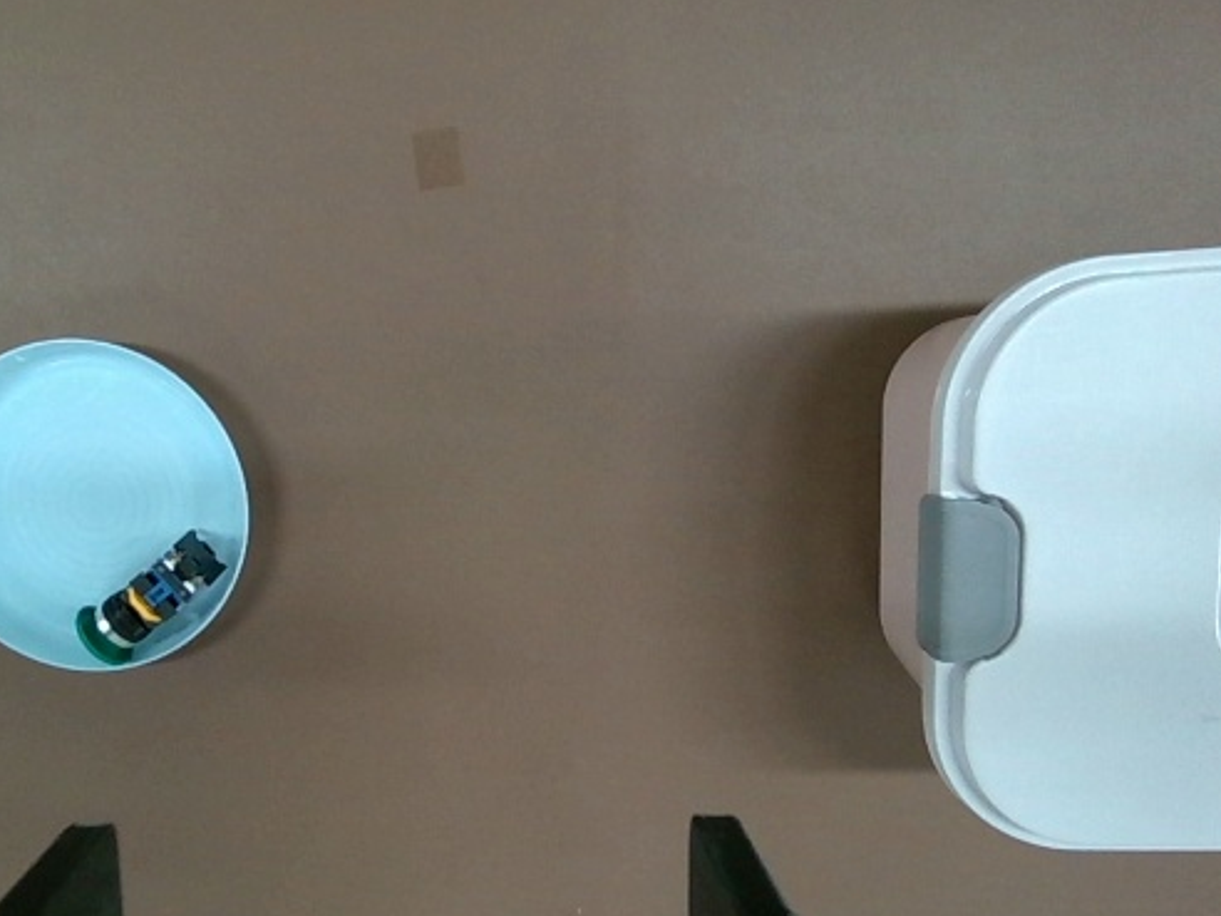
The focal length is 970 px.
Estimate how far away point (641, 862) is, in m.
0.556
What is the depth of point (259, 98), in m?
0.498
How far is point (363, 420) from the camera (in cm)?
52.3
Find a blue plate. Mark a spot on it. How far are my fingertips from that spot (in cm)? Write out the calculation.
Where the fingertips would meet: at (411, 836), depth: about 16.4 cm
Blue plate: at (75, 455), depth: about 53.8 cm
Forward = object depth - fingertip depth = 53.8 - 16.4 = 37.4 cm
Right of the fingertips: about -21.2 cm
Down from the fingertips: about -7.2 cm
Straight-line distance = sqrt(forward^2 + right^2 + down^2) = sqrt(37.4^2 + (-21.2)^2 + (-7.2)^2) = 43.6 cm
